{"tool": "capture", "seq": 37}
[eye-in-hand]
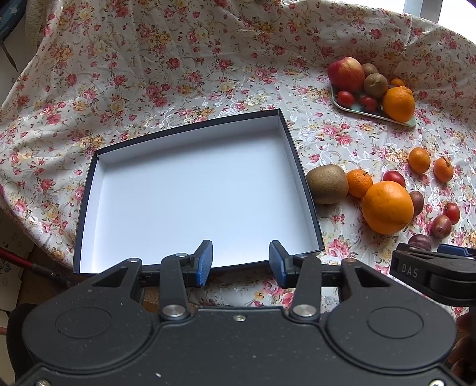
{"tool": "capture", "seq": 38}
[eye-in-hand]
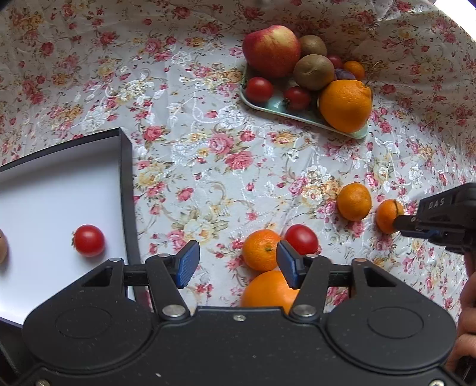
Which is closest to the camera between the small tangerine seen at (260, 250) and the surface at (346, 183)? the small tangerine seen at (260, 250)
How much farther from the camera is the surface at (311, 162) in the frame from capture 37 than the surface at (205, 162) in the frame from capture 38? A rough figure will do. 7 cm
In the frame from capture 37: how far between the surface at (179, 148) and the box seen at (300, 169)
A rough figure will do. approximately 20 cm
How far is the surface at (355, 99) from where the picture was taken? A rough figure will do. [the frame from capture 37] approximately 37 cm
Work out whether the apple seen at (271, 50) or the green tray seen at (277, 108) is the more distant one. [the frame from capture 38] the green tray
